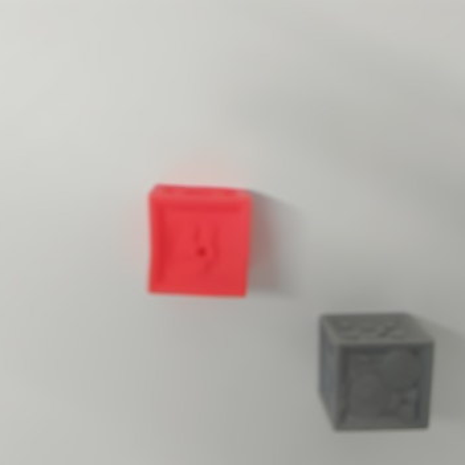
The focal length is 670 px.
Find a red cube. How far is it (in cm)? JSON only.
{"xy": [200, 224], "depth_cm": 35.4}
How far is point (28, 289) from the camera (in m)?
0.41
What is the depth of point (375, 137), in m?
0.39
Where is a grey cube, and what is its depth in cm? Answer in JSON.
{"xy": [376, 357], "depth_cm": 37.0}
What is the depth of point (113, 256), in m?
0.41
